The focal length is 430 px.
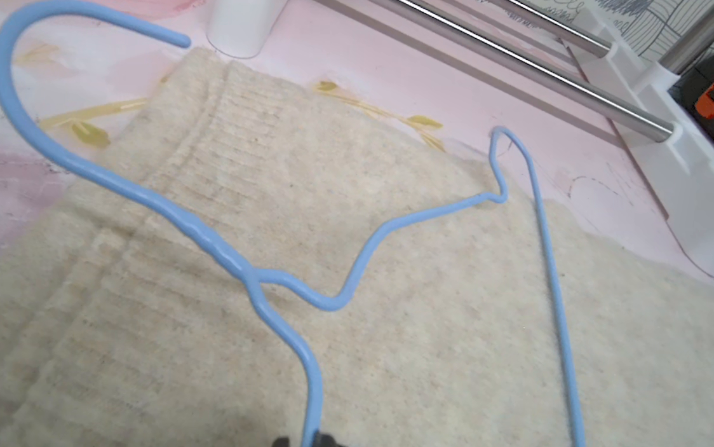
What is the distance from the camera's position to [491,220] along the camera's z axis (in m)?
0.228

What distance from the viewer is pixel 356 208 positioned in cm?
19.1

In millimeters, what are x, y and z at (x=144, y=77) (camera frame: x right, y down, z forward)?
(-114, -73, 213)

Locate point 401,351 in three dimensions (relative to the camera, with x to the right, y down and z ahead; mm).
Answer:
(15, 42, 155)

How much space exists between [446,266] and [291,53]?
0.182 meters

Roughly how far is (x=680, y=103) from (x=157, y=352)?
0.742 metres

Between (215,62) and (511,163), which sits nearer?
(215,62)

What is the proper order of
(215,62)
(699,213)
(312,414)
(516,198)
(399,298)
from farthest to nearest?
(699,213) → (516,198) → (215,62) → (399,298) → (312,414)

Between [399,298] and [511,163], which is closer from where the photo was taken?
[399,298]

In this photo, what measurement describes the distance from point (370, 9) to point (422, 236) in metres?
0.284

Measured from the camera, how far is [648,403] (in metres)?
0.195

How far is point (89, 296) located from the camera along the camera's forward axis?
0.120 metres

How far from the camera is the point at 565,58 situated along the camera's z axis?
1.730 ft

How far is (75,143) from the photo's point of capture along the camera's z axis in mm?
169

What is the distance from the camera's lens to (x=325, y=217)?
180 mm

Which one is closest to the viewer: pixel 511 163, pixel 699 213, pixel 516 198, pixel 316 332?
pixel 316 332

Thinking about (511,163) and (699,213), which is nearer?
(511,163)

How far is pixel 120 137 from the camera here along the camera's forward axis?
0.169 meters

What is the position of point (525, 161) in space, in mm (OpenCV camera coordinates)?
(122, -44, 335)

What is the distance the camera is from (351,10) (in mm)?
381

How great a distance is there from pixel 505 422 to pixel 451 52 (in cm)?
34.1

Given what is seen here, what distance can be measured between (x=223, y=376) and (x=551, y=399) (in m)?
0.123

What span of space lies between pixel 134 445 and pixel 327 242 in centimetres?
9.3
